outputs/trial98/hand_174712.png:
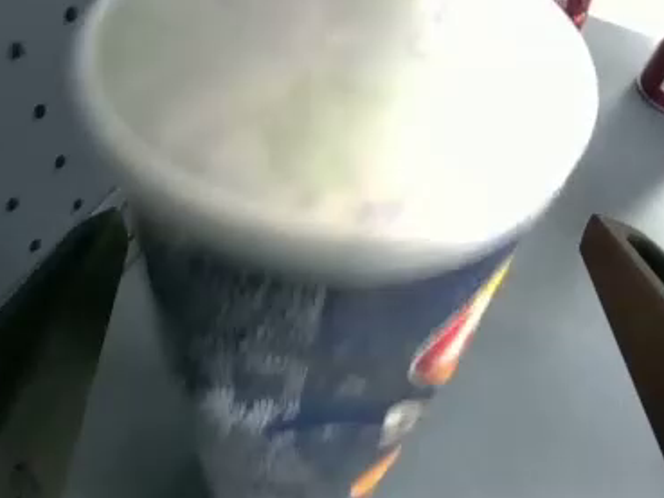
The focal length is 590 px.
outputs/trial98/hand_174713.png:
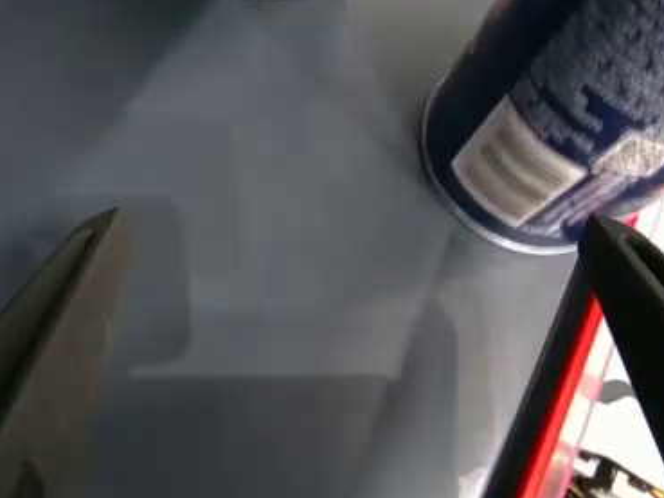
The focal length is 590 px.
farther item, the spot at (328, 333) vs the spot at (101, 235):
the spot at (328, 333)
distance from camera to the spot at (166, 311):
0.152 metres
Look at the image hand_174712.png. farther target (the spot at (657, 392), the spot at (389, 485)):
the spot at (389, 485)
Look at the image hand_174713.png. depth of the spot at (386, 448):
0.148 metres
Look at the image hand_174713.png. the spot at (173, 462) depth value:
0.140 metres
